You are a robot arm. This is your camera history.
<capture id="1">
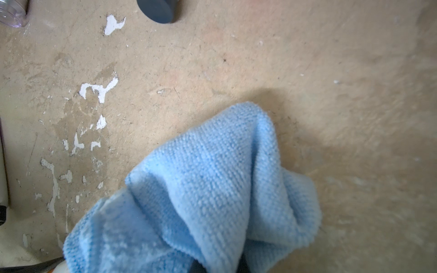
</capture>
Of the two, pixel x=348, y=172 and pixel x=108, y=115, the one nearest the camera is pixel x=348, y=172.
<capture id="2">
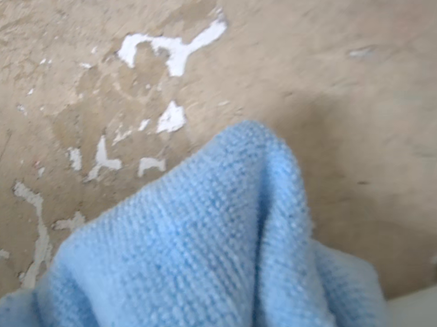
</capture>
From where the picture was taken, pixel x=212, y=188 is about 0.075 m away.
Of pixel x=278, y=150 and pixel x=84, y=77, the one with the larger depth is pixel x=84, y=77.
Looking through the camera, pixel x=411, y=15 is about 0.113 m away.
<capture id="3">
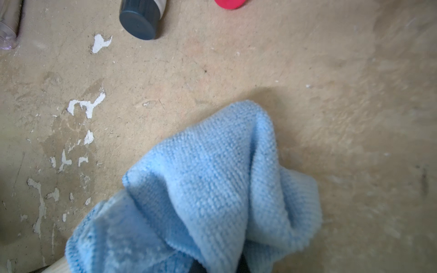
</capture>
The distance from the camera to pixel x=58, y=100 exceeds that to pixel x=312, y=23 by 0.089 m.
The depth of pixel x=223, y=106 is 0.112 m.
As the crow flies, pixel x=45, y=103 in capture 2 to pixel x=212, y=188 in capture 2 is 0.158 m.
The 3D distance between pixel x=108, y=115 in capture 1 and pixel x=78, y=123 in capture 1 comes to 0.050 m.
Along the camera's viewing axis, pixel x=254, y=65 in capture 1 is 0.106 m out.
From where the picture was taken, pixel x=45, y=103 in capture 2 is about 0.184 m away.
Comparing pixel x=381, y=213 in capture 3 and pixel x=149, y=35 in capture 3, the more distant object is pixel x=149, y=35 in capture 3.
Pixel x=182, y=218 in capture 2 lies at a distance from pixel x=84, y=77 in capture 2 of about 0.136 m.
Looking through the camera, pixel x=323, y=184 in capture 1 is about 0.088 m away.
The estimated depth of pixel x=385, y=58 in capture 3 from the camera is 0.083 m.
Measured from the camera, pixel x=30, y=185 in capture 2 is 0.175 m away.
